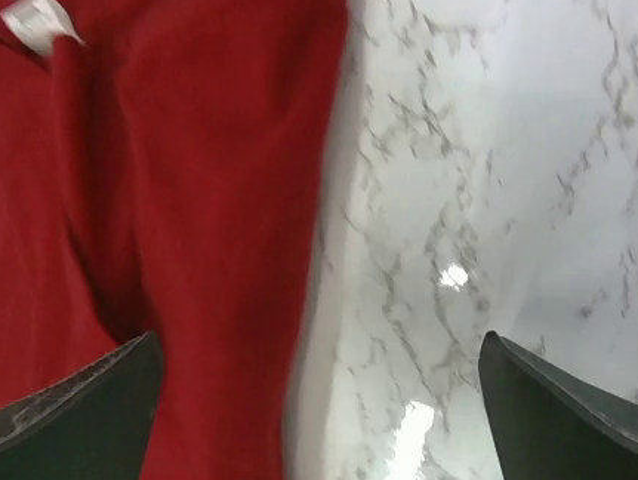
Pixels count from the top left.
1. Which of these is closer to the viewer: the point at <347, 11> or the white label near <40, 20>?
the point at <347, 11>
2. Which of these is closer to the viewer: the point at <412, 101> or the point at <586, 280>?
the point at <586, 280>
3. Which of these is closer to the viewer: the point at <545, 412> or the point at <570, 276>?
the point at <545, 412>
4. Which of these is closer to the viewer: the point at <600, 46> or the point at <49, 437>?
the point at <49, 437>
